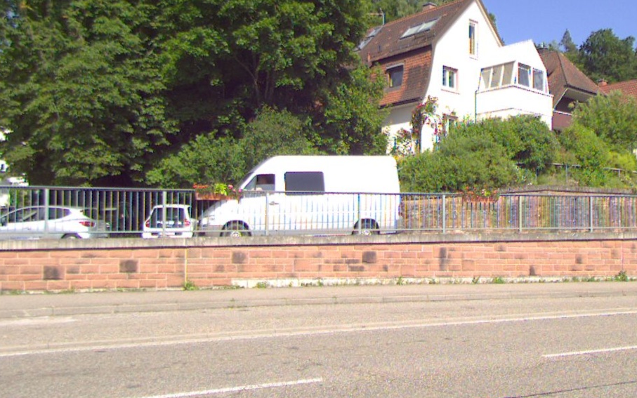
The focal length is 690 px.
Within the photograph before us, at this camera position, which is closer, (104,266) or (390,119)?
(104,266)

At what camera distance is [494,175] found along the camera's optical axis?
2542cm

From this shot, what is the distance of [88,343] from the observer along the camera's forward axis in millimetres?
8679

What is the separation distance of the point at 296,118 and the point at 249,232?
933cm

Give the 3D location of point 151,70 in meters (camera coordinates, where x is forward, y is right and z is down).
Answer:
(29.51, -6.80, -5.05)

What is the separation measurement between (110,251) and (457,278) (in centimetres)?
801

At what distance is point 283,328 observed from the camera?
383 inches

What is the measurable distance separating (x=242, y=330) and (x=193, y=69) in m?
20.1

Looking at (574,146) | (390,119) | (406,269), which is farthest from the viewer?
(390,119)

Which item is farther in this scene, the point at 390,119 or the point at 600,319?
the point at 390,119

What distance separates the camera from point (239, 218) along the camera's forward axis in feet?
61.0

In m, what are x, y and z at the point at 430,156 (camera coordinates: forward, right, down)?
(25.35, 4.19, -1.53)

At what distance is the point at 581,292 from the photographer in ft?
47.8

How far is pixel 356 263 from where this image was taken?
54.7 ft

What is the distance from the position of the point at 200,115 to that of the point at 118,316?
2540cm

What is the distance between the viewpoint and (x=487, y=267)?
58.1 ft

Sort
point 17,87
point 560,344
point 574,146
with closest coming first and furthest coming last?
point 560,344
point 574,146
point 17,87

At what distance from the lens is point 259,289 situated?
13763 mm

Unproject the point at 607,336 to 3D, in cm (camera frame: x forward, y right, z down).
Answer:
(906, 395, 180)

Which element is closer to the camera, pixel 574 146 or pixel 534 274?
pixel 534 274

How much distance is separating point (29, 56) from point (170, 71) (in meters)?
6.12

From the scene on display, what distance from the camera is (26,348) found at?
8254 millimetres

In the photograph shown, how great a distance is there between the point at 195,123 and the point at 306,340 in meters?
27.4
